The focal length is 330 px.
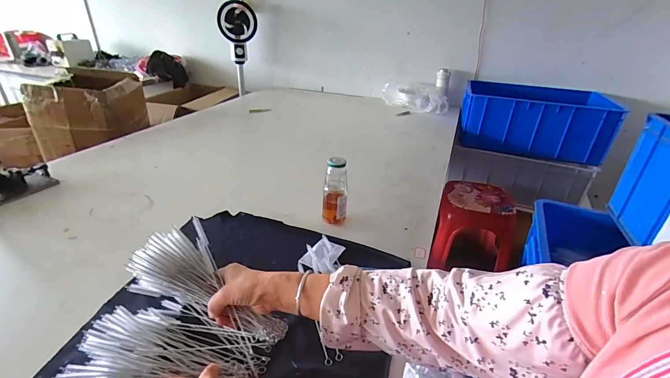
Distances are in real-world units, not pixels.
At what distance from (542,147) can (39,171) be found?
178.7 cm

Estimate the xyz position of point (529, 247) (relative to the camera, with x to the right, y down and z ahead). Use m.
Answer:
(0.426, 0.129, 0.717)

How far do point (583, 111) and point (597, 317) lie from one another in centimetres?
133.0

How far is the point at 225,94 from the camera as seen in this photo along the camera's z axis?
7.103 feet

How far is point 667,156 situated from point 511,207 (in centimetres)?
71.0

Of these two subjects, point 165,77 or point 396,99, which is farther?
point 165,77

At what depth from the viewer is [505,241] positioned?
49.69 inches

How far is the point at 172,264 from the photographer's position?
1.510ft

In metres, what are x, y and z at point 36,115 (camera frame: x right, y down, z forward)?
(-1.258, -0.310, 1.377)

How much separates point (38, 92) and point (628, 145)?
2.58m

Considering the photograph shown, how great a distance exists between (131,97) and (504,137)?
1736mm

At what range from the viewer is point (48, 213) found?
2.624 ft

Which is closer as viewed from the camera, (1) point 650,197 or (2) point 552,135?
(1) point 650,197

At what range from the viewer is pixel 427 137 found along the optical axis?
130.3cm

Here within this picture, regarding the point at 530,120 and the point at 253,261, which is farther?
the point at 530,120

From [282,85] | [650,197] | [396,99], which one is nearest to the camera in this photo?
[650,197]

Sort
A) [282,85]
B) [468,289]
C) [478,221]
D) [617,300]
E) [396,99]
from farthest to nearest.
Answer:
[282,85]
[396,99]
[478,221]
[468,289]
[617,300]

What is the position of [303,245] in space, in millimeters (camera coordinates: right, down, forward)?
(-70, 123, 717)

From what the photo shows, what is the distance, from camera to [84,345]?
451mm

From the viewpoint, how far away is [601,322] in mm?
233

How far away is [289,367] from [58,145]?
5.183 ft

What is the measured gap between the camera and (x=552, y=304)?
0.869ft

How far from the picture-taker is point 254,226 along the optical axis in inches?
30.09
